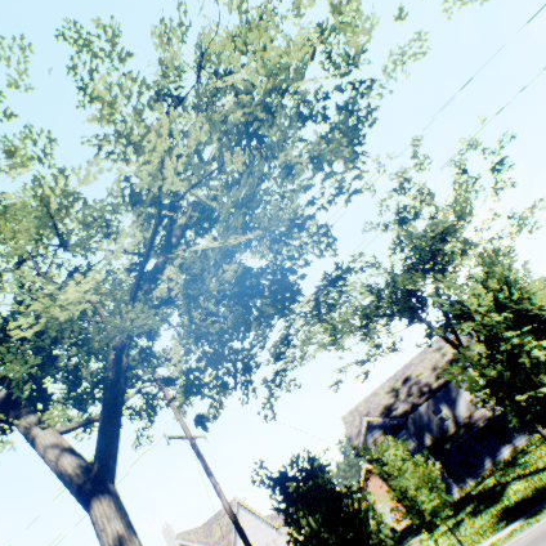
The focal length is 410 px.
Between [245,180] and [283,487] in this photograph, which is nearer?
[245,180]

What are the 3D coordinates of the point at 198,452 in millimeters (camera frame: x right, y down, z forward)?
(-2571, 6203, 13485)

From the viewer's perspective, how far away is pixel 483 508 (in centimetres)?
2430

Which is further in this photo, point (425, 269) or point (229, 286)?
point (425, 269)

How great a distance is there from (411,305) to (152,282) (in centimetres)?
2694

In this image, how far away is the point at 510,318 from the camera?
9937 mm

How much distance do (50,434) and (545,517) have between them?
19.9 meters

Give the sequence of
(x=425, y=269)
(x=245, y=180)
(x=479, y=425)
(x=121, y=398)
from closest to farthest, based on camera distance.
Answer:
1. (x=245, y=180)
2. (x=121, y=398)
3. (x=425, y=269)
4. (x=479, y=425)

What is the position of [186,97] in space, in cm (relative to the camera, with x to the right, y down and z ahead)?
(-101, -198, 484)

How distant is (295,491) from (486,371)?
5681 mm

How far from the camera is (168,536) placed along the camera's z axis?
38.0 metres

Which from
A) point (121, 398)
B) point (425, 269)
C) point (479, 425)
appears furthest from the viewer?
point (479, 425)

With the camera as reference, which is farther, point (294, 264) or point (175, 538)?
point (175, 538)

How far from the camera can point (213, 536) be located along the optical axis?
3902cm

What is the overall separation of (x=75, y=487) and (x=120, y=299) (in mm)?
2537

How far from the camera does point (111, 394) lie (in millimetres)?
5242

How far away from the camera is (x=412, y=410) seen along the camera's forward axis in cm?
3632

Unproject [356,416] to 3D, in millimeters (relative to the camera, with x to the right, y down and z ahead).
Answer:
(8404, 14896, 42029)

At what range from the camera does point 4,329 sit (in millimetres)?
7190

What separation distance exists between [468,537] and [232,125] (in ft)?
83.6

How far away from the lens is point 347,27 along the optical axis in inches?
257

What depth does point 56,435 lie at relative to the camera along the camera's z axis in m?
5.49

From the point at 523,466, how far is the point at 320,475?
2145cm
